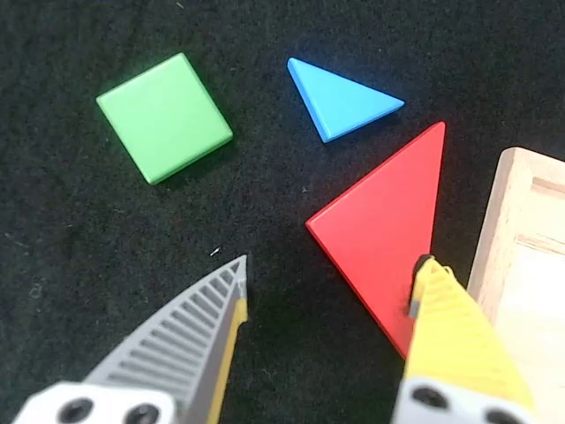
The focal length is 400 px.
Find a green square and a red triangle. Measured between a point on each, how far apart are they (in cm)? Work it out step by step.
Green square: at (165, 118), depth ~ 14.3 cm
Red triangle: at (373, 230), depth ~ 15.0 cm
Offset in the image plane ~ 8.6 cm
Depth offset = 15.0 - 14.3 = 0.7 cm
Total distance = sqrt(offset in the image plane**2 + depth offset**2) = sqrt(8.6**2 + 0.7**2) = 8.6 cm
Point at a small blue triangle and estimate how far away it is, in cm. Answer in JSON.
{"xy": [342, 105], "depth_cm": 15.2}
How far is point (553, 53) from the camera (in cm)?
17.2
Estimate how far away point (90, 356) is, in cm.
14.6
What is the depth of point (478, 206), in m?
0.165
